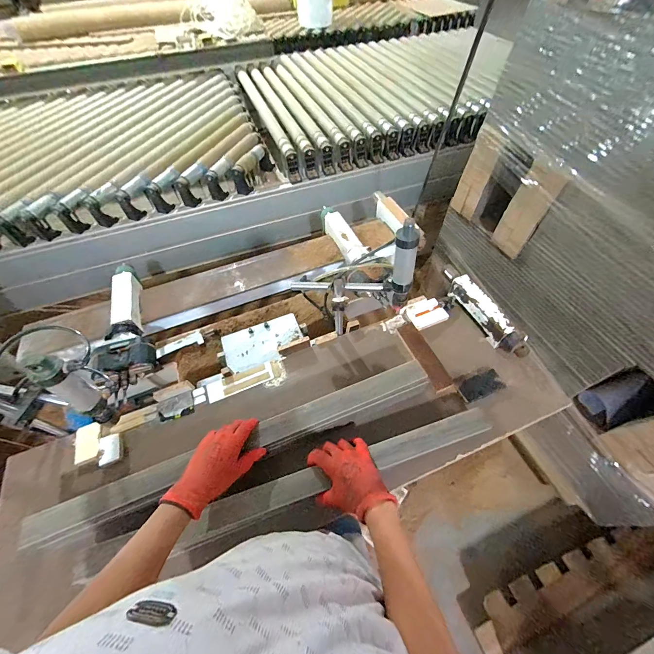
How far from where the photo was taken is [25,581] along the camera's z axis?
54.5 centimetres

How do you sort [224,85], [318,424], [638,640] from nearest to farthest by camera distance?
1. [318,424]
2. [638,640]
3. [224,85]

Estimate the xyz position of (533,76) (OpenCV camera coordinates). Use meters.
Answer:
(0.599, -0.727, 0.879)

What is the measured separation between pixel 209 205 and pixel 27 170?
688 mm

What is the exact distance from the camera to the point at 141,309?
892 mm

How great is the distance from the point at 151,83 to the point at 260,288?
1557mm

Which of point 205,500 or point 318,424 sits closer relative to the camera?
point 205,500

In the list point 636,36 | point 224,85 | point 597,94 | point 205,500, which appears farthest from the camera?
point 224,85

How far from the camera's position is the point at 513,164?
101.1 cm

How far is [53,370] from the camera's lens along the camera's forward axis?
0.491 meters

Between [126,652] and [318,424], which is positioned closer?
[126,652]

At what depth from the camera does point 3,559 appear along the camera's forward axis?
55.2 centimetres

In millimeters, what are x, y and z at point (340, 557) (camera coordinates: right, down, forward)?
(19, 318, 419)

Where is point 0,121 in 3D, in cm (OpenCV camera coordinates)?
(-165.1, -103.9, 153.5)

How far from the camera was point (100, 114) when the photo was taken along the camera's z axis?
4.894ft

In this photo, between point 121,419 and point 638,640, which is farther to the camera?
point 638,640

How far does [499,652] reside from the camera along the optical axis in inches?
37.77

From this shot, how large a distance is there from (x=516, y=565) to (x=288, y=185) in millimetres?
1783

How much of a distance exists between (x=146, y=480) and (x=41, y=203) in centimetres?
113.1

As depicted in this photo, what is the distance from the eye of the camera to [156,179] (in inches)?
44.40

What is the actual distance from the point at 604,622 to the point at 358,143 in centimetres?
184.5

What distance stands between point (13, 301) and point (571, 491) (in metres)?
2.284

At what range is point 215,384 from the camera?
745 mm
